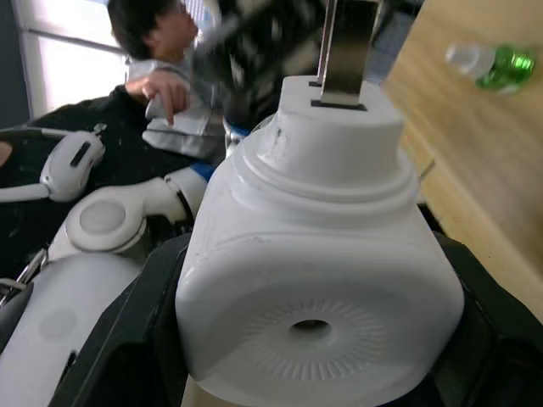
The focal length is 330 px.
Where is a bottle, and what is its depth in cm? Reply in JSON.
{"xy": [501, 68], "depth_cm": 33.2}
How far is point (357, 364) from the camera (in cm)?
7.5
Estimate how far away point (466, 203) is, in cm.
38.4
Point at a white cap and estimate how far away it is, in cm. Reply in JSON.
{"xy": [473, 59], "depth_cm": 33.3}
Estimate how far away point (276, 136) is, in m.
0.061
